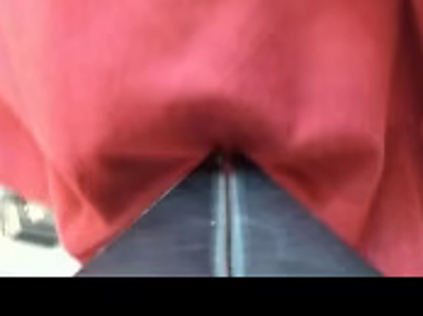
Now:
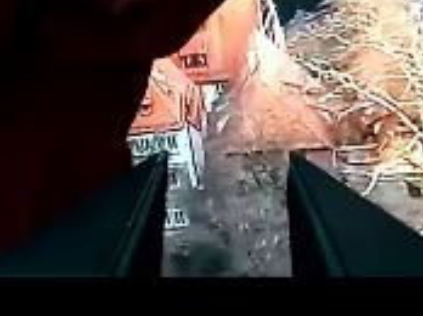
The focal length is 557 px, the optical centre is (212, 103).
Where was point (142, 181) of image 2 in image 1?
on the gripper
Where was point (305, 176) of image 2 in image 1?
on the gripper
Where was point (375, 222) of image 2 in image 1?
on the gripper
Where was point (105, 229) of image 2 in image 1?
on the gripper
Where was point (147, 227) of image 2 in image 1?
on the gripper
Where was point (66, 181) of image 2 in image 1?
out of view
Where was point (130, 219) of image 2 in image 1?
on the gripper
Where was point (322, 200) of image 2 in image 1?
on the gripper
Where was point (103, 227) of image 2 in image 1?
on the gripper
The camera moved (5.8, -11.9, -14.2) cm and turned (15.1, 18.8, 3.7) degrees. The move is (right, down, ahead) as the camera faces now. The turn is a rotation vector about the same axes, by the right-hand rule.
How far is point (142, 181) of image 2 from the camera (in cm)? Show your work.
Same point in image 1: it moves with the camera, so can't triangulate
Depth by eye ≈ 14.1 cm
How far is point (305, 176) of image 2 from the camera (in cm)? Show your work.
Same point in image 1: it moves with the camera, so can't triangulate
Depth by eye ≈ 14.7 cm
